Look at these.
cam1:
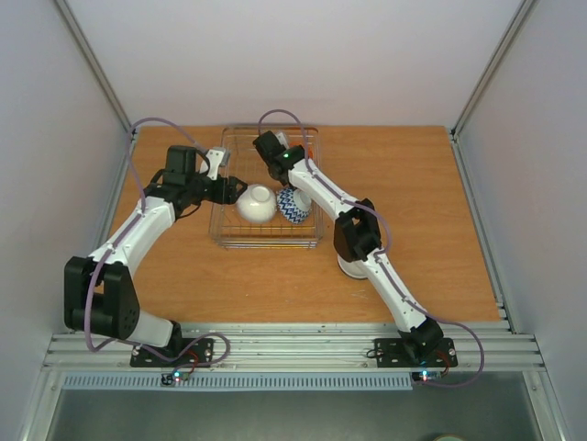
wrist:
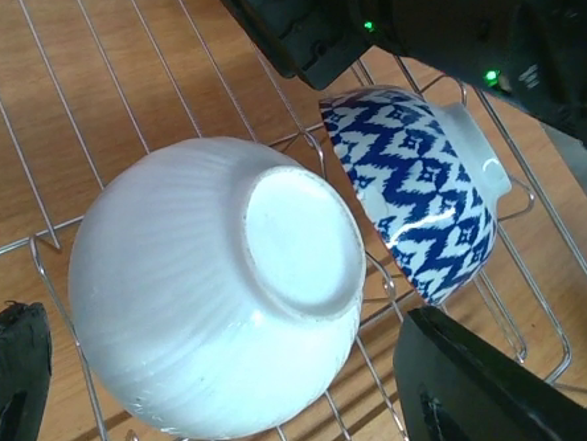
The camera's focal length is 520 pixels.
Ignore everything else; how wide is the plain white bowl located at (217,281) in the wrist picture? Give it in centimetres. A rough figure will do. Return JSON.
{"answer_cm": 10}
